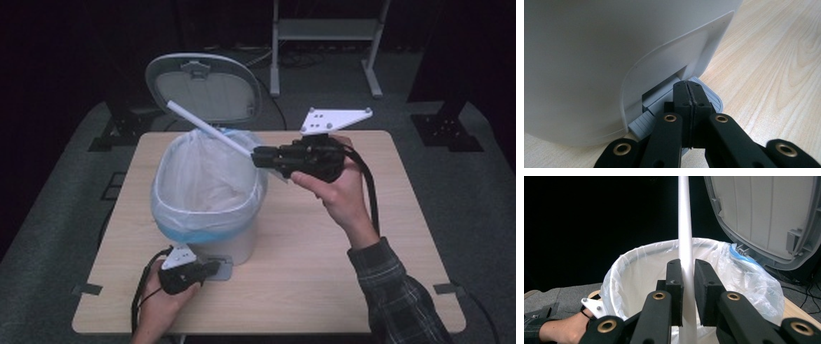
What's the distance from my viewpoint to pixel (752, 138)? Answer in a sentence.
Looking through the camera, pixel (752, 138) is about 118mm away.
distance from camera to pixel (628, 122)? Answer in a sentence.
The estimated depth of pixel (628, 122) from the camera is 84mm.
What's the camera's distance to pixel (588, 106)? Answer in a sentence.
By my estimate, pixel (588, 106) is 55mm from the camera.
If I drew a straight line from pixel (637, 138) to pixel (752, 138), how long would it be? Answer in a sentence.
The distance separating pixel (637, 138) and pixel (752, 138) is roughly 90mm.
